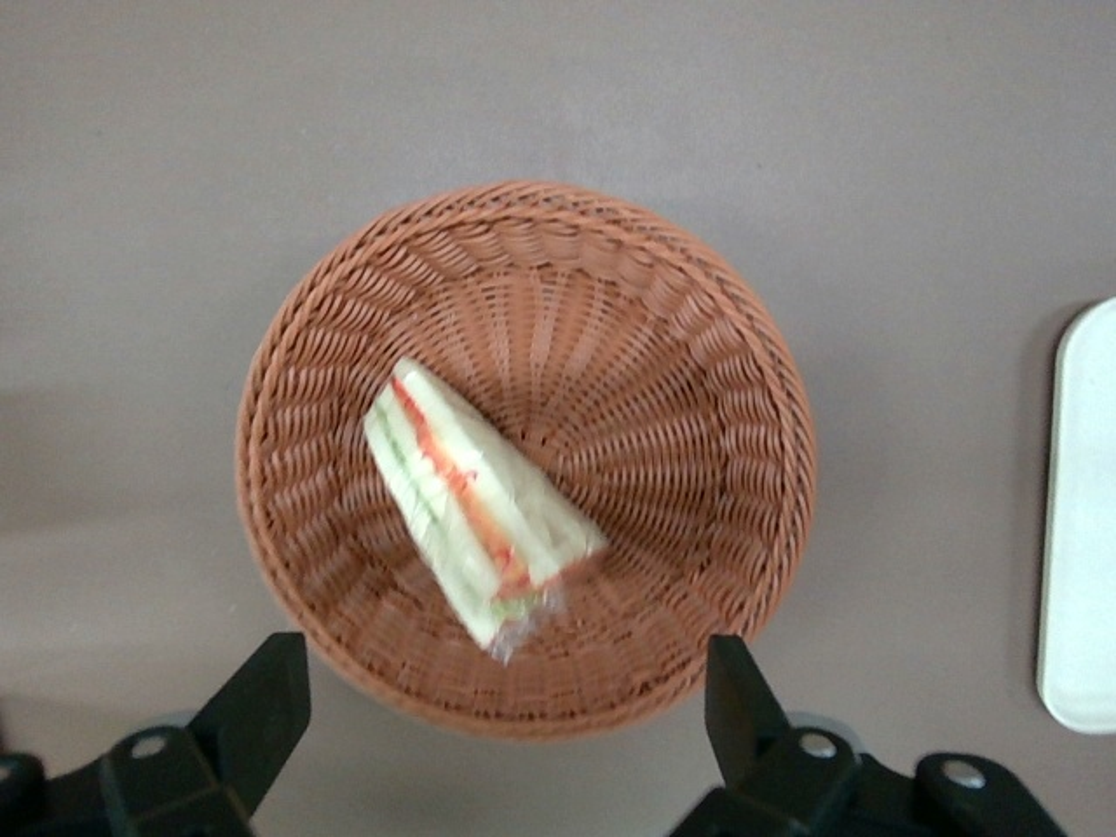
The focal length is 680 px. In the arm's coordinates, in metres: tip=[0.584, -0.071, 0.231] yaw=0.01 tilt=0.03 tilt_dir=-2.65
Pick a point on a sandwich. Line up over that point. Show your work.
Sandwich: pixel (471, 506)
Where the gripper would land: (550, 452)
Gap right in the image ≈ -0.031 m
Gap up in the image ≈ -0.006 m
Image right, in the arm's axes = (cos(yaw), sin(yaw)) = (cos(0.01), sin(0.01)) = (1.000, 0.010)
Image up, in the arm's axes = (-sin(yaw), cos(yaw)) = (-0.010, 1.000)
Move = gap right × image right + gap up × image up = -0.031 × (1.000, 0.010) + (-0.006) × (-0.010, 1.000) = (-0.031, -0.006) m
Target = tip + move = (0.584, -0.071) + (-0.031, -0.006) = (0.553, -0.077) m
Distance to move = √((-0.031)² + (-0.006)²) = 0.032 m
Already lined up (within 0.02 m)? 0.032 ≥ 0.02, so no
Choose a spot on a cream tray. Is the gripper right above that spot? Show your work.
Cream tray: pixel (1085, 523)
Where the gripper would land: (550, 452)
Gap right in the image ≈ 0.313 m
Gap up in the image ≈ -0.048 m
Image right, in the arm's axes = (cos(yaw), sin(yaw)) = (cos(0.01), sin(0.01)) = (1.000, 0.010)
Image up, in the arm's axes = (-sin(yaw), cos(yaw)) = (-0.010, 1.000)
Move = gap right × image right + gap up × image up = 0.313 × (1.000, 0.010) + (-0.048) × (-0.010, 1.000) = (0.313, -0.045) m
Target = tip + move = (0.584, -0.071) + (0.313, -0.045) = (0.897, -0.116) m
Distance to move = √(0.313² + (-0.045)²) = 0.316 m
Lined up (within 0.02 m)? 0.316 ≥ 0.02, so no
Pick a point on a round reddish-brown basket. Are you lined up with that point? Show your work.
Round reddish-brown basket: pixel (698, 436)
Where the gripper would land: (550, 452)
Gap right in the image ≈ 0.082 m
Gap up in the image ≈ 0.008 m
Image right, in the arm's axes = (cos(yaw), sin(yaw)) = (cos(0.01), sin(0.01)) = (1.000, 0.010)
Image up, in the arm's axes = (-sin(yaw), cos(yaw)) = (-0.010, 1.000)
Move = gap right × image right + gap up × image up = 0.082 × (1.000, 0.010) + 0.008 × (-0.010, 1.000) = (0.082, 0.009) m
Target = tip + move = (0.584, -0.071) + (0.082, 0.009) = (0.666, -0.062) m
Distance to move = √(0.082² + 0.009²) = 0.082 m
Lined up (within 0.02 m)? 0.082 ≥ 0.02, so no
